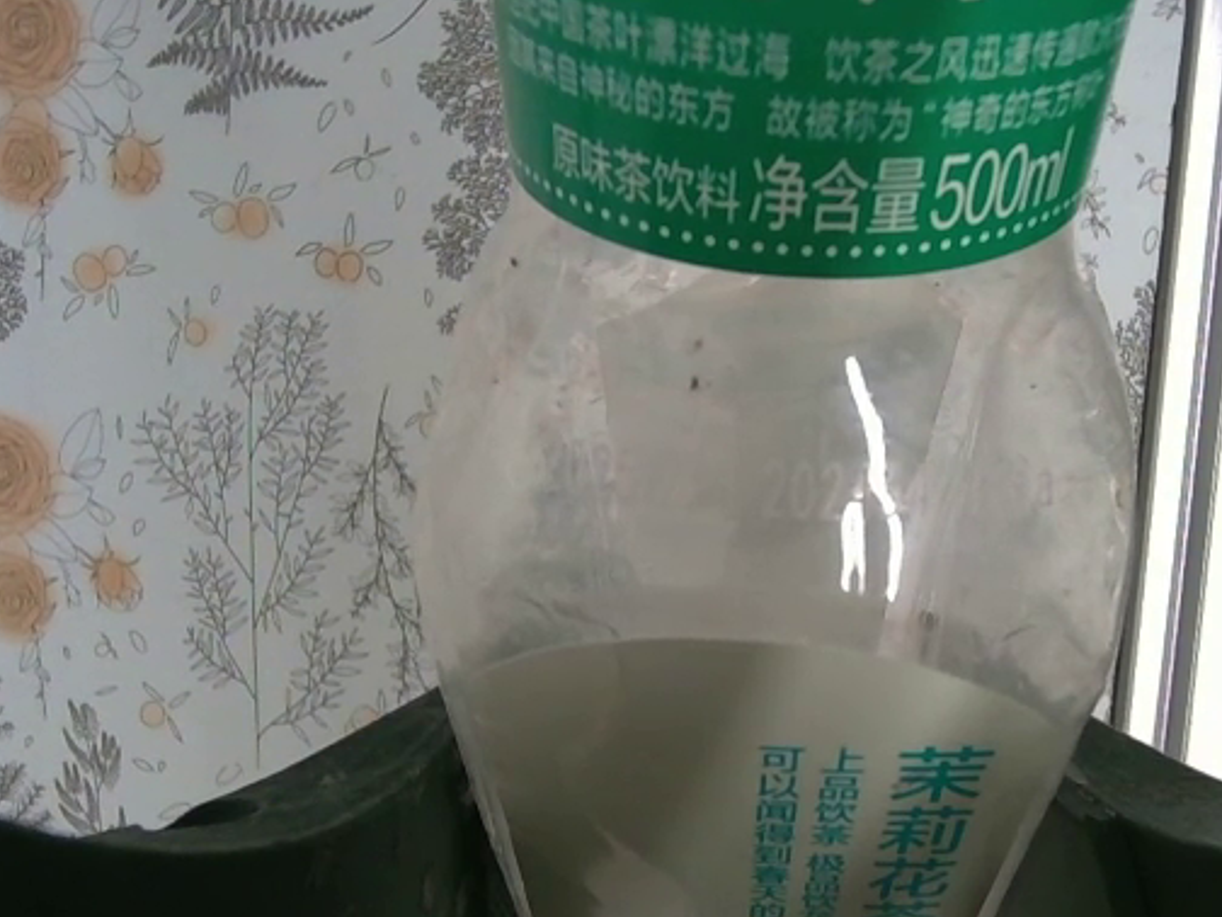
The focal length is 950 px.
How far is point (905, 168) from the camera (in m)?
0.052
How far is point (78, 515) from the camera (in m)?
0.324
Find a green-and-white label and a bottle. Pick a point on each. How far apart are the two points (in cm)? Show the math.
Green-and-white label: pixel (760, 100), depth ≈ 5.0 cm
Bottle: pixel (777, 505), depth ≈ 6.3 cm
Offset across the image ≈ 2.1 cm
Depth offset = 6.3 − 5.0 = 1.3 cm
Distance = √(offset across the image² + depth offset²) = √(2.1² + 1.3²) = 2.5 cm
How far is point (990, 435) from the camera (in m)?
0.066
